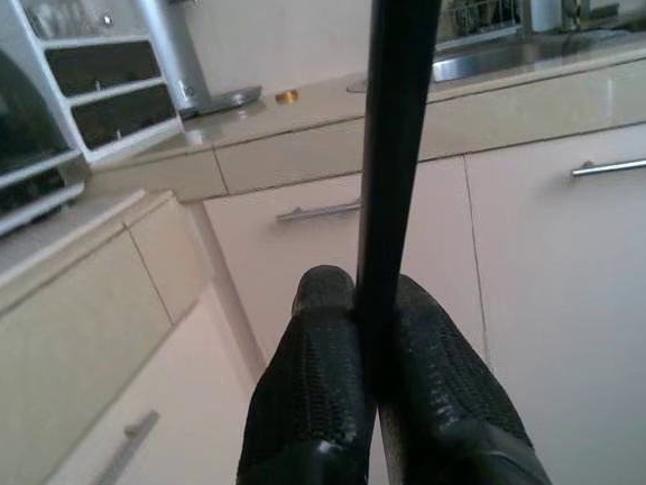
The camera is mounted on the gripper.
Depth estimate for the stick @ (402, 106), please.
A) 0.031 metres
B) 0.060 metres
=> B
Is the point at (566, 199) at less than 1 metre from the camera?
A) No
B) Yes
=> B
